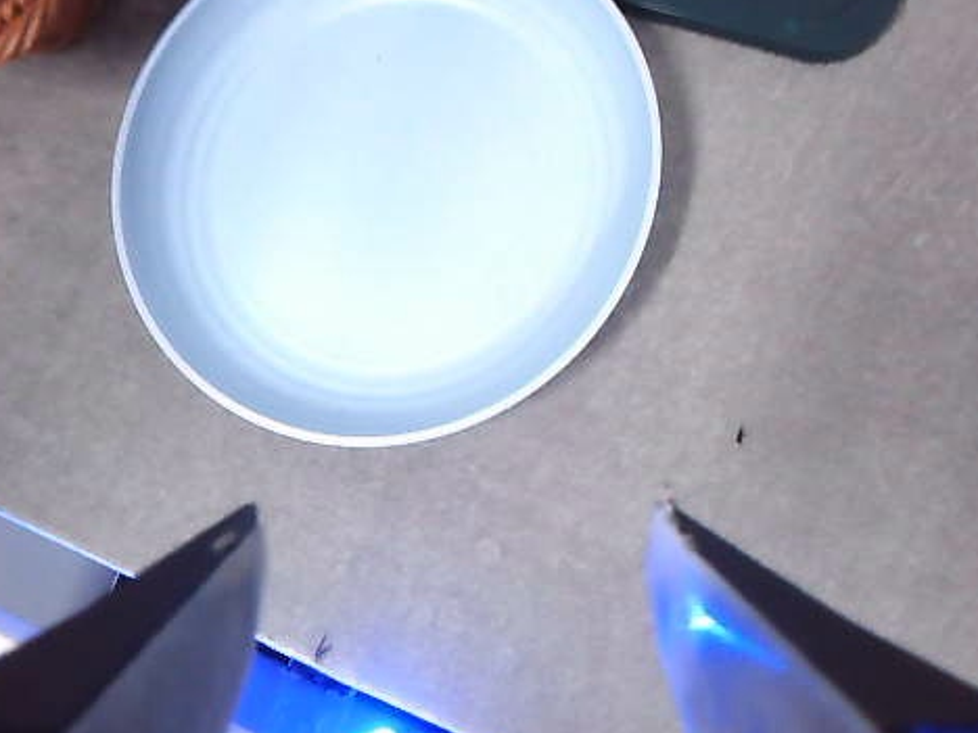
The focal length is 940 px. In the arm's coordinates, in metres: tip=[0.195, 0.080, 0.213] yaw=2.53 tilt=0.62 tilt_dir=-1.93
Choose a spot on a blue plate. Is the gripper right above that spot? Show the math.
Blue plate: pixel (389, 163)
Going straight down, the gripper lands at: (561, 570)
Gap right in the image ≈ -0.062 m
Gap up in the image ≈ 0.149 m
Image right, in the arm's axes = (cos(yaw), sin(yaw)) = (cos(2.53), sin(2.53)) = (-0.819, 0.574)
Image up, in the arm's axes = (-sin(yaw), cos(yaw)) = (-0.574, -0.819)
Move = gap right * image right + gap up * image up = -0.062 * (-0.819, 0.574) + 0.149 * (-0.574, -0.819) = (-0.035, -0.158) m
Target = tip + move = (0.195, 0.080) + (-0.035, -0.158) = (0.160, -0.078) m
Length of the move = sqrt((-0.035)^2 + (-0.158)^2) = 0.162 m
Lined up (within 0.02 m)? 0.162 >= 0.02, so no
